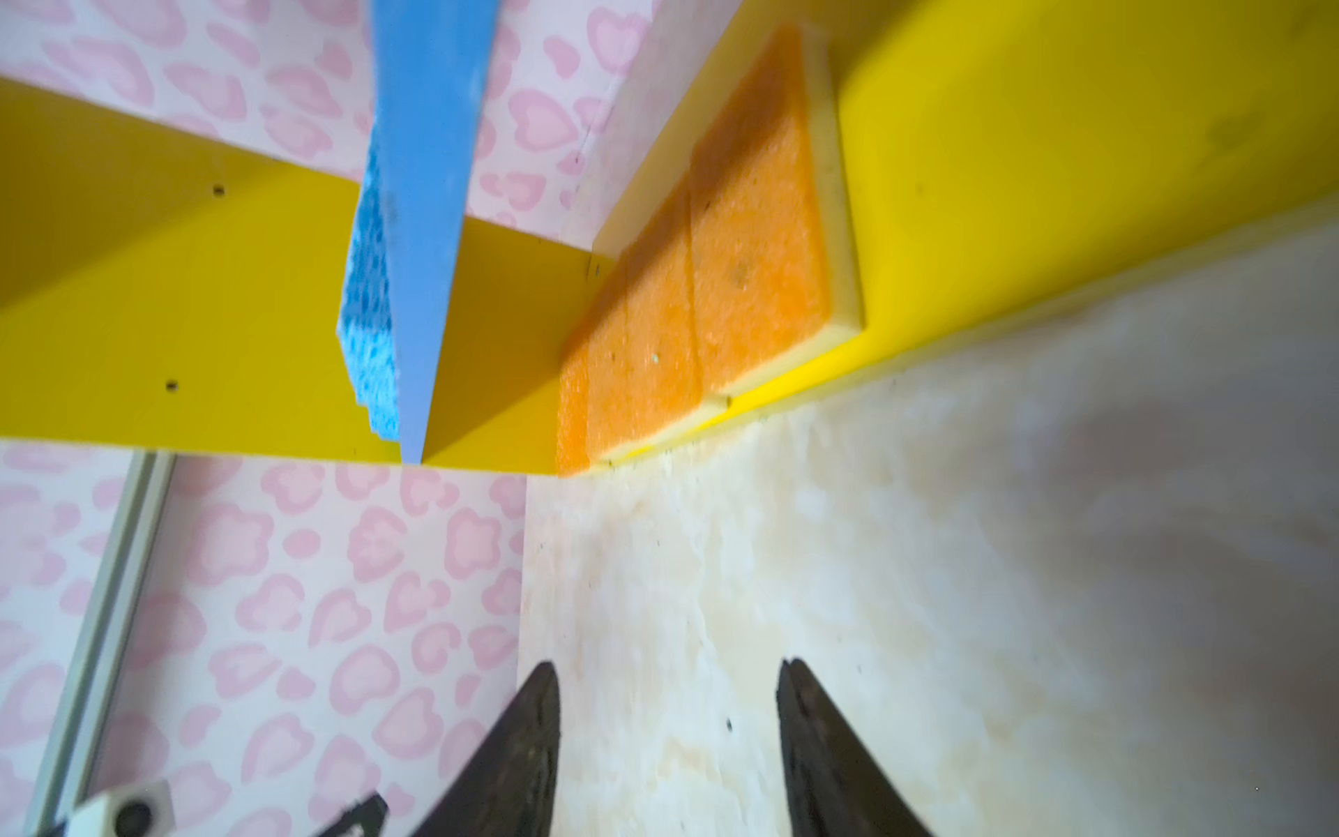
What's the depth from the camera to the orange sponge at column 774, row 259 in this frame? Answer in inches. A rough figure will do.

It's roughly 7 in from the lens.

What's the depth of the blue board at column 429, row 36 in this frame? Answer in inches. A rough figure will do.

It's roughly 2 in from the lens.

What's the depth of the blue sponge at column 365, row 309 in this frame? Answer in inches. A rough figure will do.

It's roughly 5 in from the lens.

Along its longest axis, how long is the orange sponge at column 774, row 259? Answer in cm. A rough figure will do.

Somewhere around 12 cm.

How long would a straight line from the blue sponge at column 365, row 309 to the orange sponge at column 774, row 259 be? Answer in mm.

roughly 131 mm

